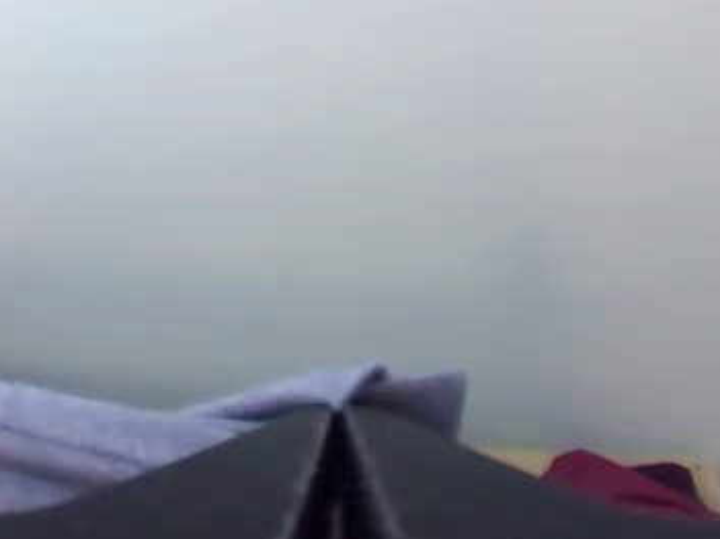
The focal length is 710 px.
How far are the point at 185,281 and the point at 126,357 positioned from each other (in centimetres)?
15.7

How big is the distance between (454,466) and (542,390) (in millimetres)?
772

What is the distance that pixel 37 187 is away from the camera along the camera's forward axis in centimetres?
76.4

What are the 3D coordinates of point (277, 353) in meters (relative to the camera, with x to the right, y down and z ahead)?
(-0.097, 0.100, 0.828)

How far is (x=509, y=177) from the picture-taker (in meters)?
0.686

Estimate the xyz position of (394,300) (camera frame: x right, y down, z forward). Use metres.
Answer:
(0.038, 0.034, 0.772)

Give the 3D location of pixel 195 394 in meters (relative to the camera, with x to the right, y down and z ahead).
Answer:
(-0.209, 0.162, 0.880)

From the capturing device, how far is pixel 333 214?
28.76 inches

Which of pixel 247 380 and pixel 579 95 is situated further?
pixel 247 380

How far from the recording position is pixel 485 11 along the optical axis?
60.9cm

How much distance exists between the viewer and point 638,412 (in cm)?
80.5

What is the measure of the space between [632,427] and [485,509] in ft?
2.771

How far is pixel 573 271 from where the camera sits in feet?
2.384

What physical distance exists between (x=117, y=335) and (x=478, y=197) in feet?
1.564

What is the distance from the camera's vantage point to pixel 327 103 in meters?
0.673

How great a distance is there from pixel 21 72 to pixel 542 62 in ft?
1.808

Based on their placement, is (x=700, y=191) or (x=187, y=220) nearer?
(x=700, y=191)

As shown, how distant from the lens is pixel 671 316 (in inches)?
29.00

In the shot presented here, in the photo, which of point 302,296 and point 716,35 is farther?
point 302,296

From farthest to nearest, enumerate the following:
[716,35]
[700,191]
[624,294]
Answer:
1. [624,294]
2. [700,191]
3. [716,35]

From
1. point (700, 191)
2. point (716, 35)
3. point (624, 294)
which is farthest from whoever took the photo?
point (624, 294)

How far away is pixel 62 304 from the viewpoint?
844mm

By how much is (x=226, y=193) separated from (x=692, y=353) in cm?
55.8
